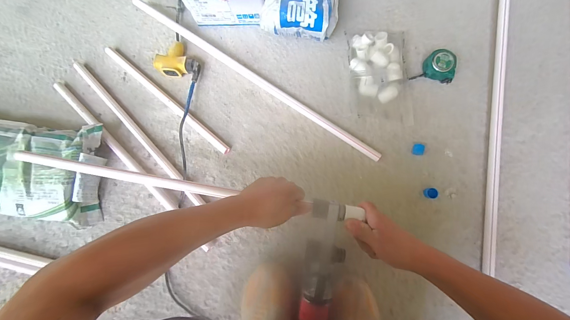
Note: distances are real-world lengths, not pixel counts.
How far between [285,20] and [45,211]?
68.7cm

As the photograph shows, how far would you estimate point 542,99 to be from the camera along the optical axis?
574mm

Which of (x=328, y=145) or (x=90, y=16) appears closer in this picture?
(x=328, y=145)

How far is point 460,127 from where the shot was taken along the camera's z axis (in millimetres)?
576

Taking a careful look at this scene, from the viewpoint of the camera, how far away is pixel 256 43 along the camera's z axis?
67.7 centimetres

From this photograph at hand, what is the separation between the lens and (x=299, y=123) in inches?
24.66

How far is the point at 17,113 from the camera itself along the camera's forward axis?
0.70m

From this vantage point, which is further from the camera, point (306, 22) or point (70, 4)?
point (70, 4)

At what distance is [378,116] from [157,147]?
546 mm

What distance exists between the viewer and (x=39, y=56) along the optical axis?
71.5 cm

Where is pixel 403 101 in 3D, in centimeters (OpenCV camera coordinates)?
(26.5, -13.1, 57.6)

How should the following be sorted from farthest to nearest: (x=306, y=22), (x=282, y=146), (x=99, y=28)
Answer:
1. (x=99, y=28)
2. (x=282, y=146)
3. (x=306, y=22)

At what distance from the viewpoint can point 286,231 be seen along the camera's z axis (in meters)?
0.59

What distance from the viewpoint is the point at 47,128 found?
2.059 feet

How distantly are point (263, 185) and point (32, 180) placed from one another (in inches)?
21.46

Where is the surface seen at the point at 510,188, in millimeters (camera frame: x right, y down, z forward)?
(480, 61, 546)

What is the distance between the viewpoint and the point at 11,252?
24.54 inches

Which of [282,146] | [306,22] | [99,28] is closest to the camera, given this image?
[306,22]

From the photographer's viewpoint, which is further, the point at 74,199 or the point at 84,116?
the point at 84,116

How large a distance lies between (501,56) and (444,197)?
33.5 centimetres

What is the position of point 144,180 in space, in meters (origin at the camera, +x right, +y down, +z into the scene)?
(-0.285, 0.042, 0.520)

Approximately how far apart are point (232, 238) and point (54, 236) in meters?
0.45

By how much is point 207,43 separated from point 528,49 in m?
0.77
